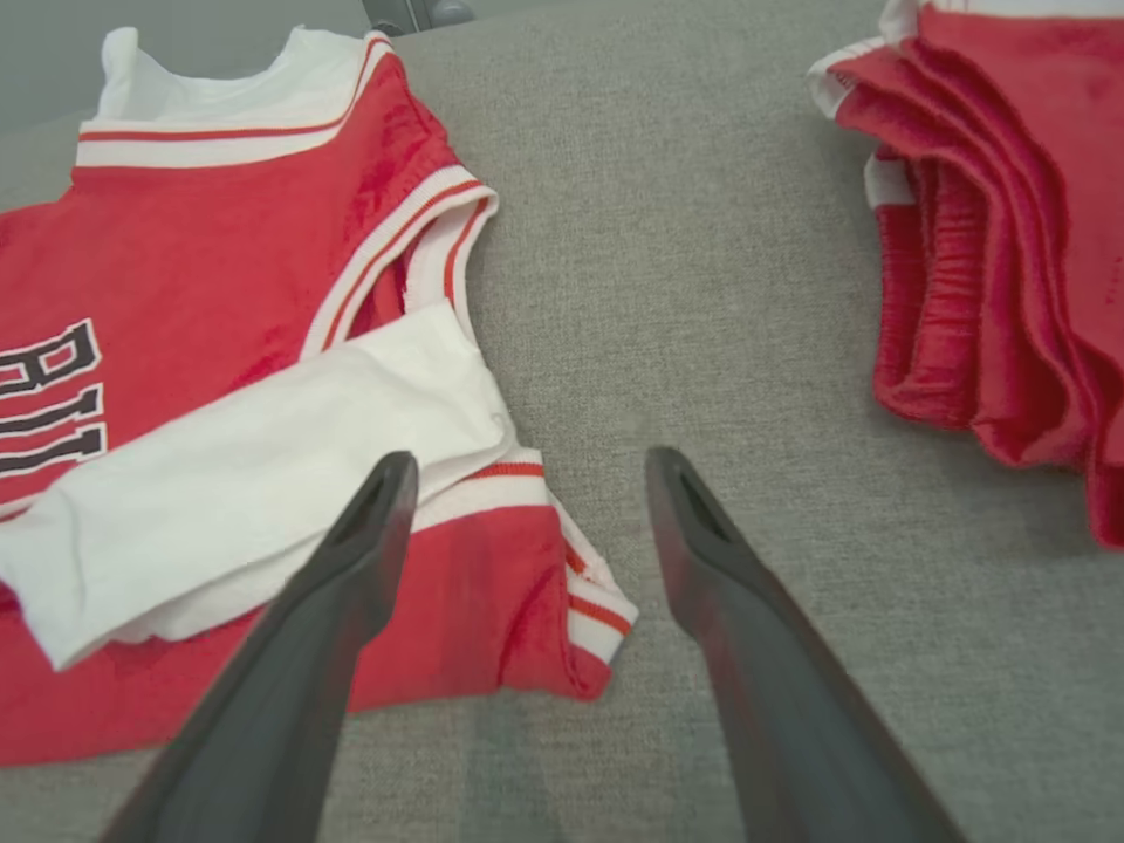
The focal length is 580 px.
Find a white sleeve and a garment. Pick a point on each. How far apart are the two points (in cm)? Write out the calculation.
White sleeve: at (163, 540), depth ~ 13.8 cm
Garment: at (267, 218), depth ~ 21.6 cm
Offset in the image plane ~ 10.5 cm
Depth offset = 21.6 - 13.8 = 7.8 cm
Straight-line distance = sqrt(offset in the image plane**2 + depth offset**2) = sqrt(10.5**2 + 7.8**2) = 13.1 cm
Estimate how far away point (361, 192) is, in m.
0.202
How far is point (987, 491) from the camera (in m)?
0.140
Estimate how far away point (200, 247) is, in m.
0.215
